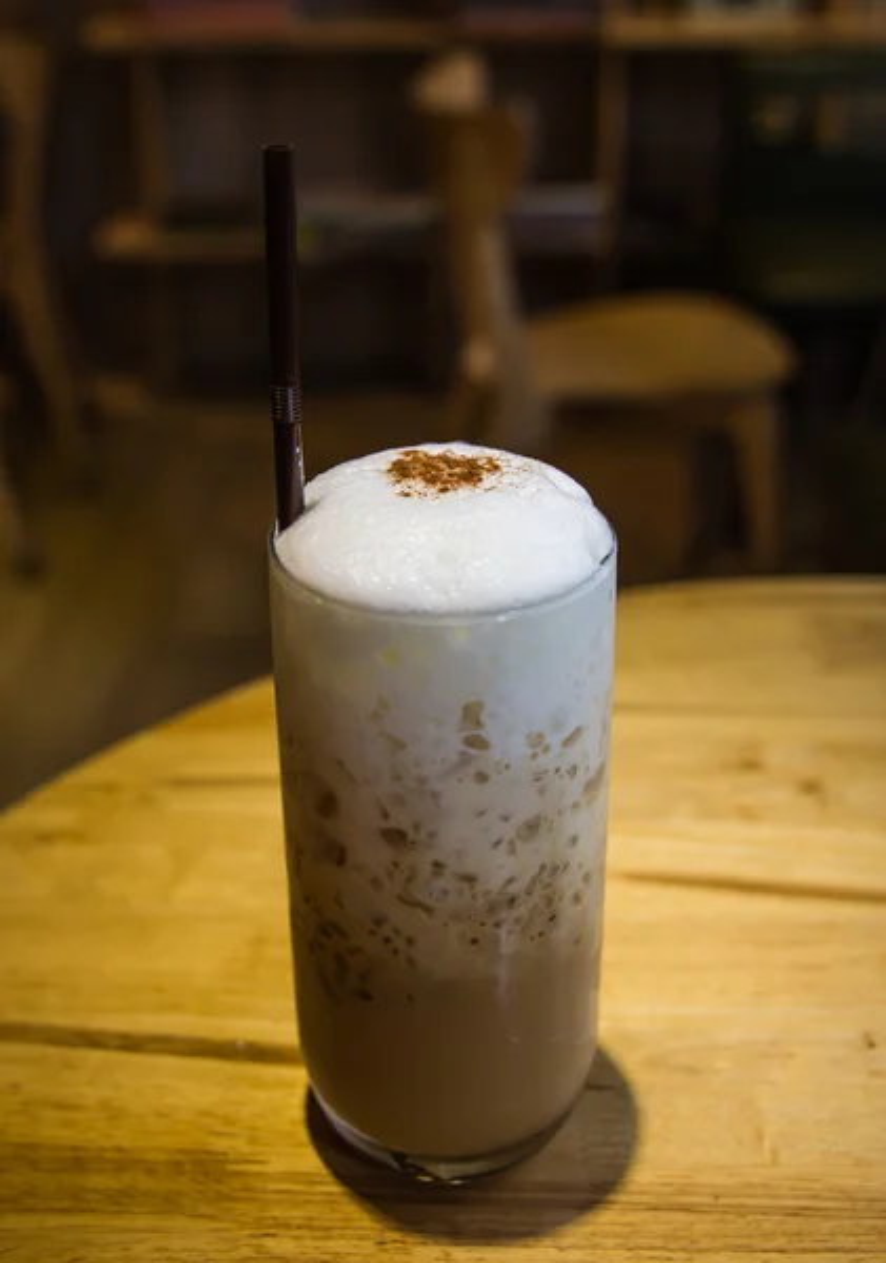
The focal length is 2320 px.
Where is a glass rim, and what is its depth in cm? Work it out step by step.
Location: (449, 615)
Edge pixels: (285, 586), (592, 590)
Size in pixels = √((592 - 285)² + (590 - 586)²) = 307 px
Real size ≈ 6.8 cm
Distance from the camera = focal length · real size / size in pixels = 2320 · 6.8 / 307 = 51.4 cm
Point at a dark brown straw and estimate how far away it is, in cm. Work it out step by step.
Location: (283, 331)
Edge pixels: (278, 146), (287, 525)
Size in pixels = √((287 - 278)² + (525 - 146)²) = 379 px
Real size ≈ 8.4 cm
Distance from the camera = focal length · real size / size in pixels = 2320 · 8.4 / 379 = 51.4 cm
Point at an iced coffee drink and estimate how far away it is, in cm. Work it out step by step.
Location: (443, 798)
Edge pixels: (443, 451), (449, 1177)
Size in pixels = √((449 - 443)² + (1177 - 451)²) = 726 px
Real size ≈ 16.3 cm
Distance from the camera = focal length · real size / size in pixels = 2320 · 16.3 / 726 = 52.1 cm
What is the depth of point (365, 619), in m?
0.508
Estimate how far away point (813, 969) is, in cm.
58.8
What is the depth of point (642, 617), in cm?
70.0
